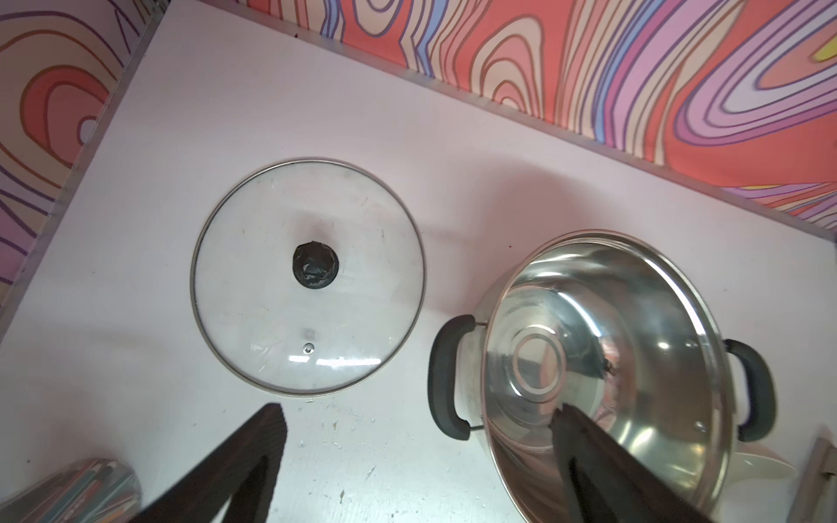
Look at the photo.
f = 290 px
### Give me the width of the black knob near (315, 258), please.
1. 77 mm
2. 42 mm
2

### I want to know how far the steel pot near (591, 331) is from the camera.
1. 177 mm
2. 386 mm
2

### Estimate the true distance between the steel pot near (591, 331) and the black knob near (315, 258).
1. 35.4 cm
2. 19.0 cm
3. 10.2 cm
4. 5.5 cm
1

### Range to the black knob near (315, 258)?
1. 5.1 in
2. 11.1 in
2

